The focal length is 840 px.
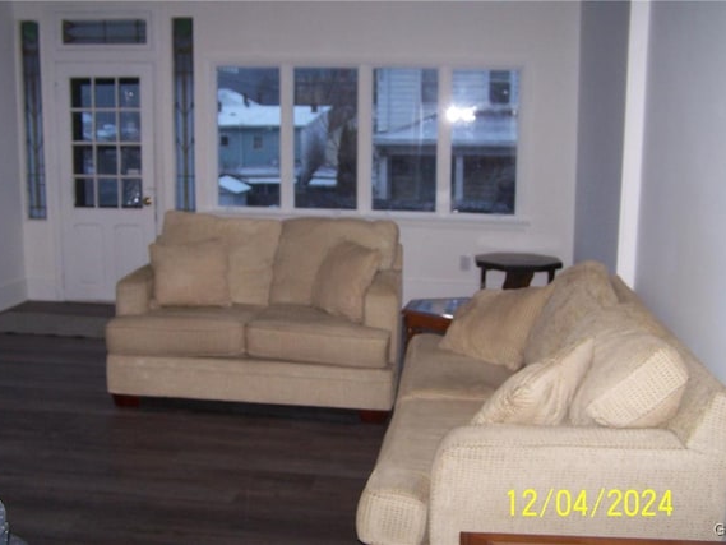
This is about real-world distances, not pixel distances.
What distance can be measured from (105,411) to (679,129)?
10.2 feet

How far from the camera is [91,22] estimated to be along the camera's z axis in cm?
685

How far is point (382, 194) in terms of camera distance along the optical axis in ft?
23.1

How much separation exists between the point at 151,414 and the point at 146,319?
50 centimetres

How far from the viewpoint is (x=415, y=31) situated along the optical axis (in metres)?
6.67

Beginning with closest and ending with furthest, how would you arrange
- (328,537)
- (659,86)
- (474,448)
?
(474,448) < (328,537) < (659,86)

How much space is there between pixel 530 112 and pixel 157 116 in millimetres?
3040

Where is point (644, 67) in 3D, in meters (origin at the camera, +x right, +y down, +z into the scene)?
(1.33, -0.97, 3.97)

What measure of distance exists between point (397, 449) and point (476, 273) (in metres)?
4.26

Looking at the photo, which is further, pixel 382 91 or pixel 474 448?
pixel 382 91

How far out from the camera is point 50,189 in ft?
23.2

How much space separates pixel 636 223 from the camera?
406cm

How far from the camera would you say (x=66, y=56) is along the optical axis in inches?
271

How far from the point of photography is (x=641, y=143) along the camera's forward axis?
4.04 metres

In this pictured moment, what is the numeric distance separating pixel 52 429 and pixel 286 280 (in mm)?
1500

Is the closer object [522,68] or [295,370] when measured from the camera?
[295,370]

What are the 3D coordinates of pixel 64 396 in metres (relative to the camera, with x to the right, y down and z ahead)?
(-1.66, 0.69, 4.63)

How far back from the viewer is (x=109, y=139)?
22.9ft

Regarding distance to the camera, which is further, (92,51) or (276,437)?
(92,51)

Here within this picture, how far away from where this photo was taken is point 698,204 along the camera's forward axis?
117 inches

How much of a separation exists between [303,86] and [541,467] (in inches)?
205

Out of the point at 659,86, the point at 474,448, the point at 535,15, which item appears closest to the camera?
the point at 474,448

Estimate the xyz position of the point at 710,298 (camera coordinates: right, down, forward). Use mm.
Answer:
(1155, 85, 2802)
